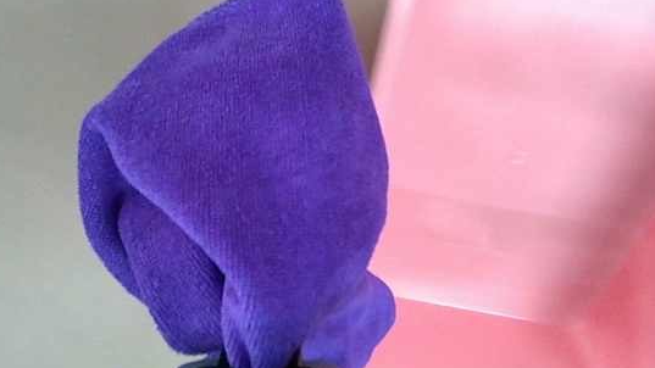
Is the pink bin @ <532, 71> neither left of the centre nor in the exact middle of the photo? yes
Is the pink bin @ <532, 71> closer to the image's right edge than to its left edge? yes
